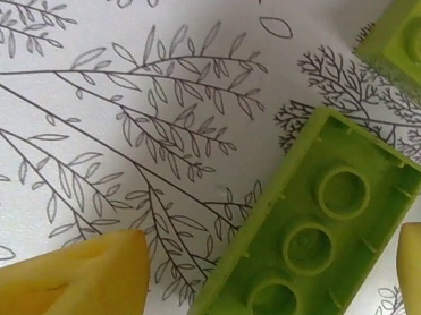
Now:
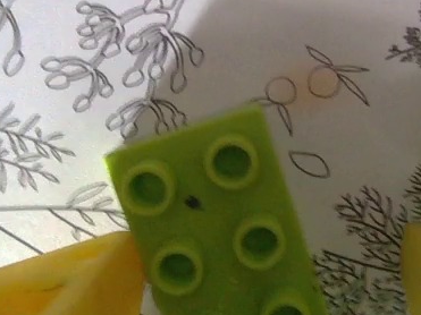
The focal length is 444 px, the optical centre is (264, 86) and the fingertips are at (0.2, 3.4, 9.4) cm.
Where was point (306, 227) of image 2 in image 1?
[275, 81]
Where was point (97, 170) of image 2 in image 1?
[96, 36]
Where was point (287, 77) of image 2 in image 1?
out of view
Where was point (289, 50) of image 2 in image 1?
out of view
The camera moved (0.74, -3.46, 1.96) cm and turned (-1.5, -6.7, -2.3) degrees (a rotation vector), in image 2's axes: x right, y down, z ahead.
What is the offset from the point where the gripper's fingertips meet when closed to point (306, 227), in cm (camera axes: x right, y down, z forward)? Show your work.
Match in image 1: (275, 81)
Lens distortion: small
With the camera's turn undone = (275, 81) rotated by (1.5, 6.7, 2.3) degrees = (328, 71)
Shift in y = 71 − 227 = -156 px
Pixels from centre = 71 − 86 = -15 px
Depth = (focal length × move down − pixels from centre × move ahead) / shift = (444 × (-3.46) − (-15) × 1.96) / (-156) = (-1536.24 − (-29.4)) / (-156) = -1506.84 / (-156) = 9.7 cm
Right of the camera = (x − centre x) × depth / focal length = (306 − 264) × 9.7 / 444 = 0.9 cm
Down from the camera = (y − centre y) × depth / focal length = (227 − 86) × 9.7 / 444 = 3.1 cm
Offset = (right, down, depth) − fingertips = (0.9, 3.1, 9.7) − (0.2, 3.4, 9.4) = (0.7, -0.3, 0.3) cm
Between the fingers? yes
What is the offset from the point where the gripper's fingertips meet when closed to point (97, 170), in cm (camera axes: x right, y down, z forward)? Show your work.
Match in image 1: (96, 36)
Lens distortion: small
With the camera's turn undone = (96, 36) rotated by (1.5, 6.7, 2.3) degrees = (155, 21)
Shift in y = 21 − 170 = -149 px
Pixels from centre = 21 − 86 = -65 px
Depth = (focal length × move down − pixels from centre × move ahead) / shift = (444 × (-3.46) − (-65) × 1.96) / (-149) = (-1536.24 − (-127.4)) / (-149) = -1408.84 / (-149) = 9.5 cm
Right of the camera = (x − centre x) × depth / focal length = (97 − 264) × 9.5 / 444 = -3.6 cm
Down from the camera = (y − centre y) × depth / focal length = (170 − 86) × 9.5 / 444 = 1.8 cm
Offset = (right, down, depth) − fingertips = (-3.6, 1.8, 9.5) − (0.2, 3.4, 9.4) = (-3.8, -1.6, 0.1) cm
Between the fingers? maybe
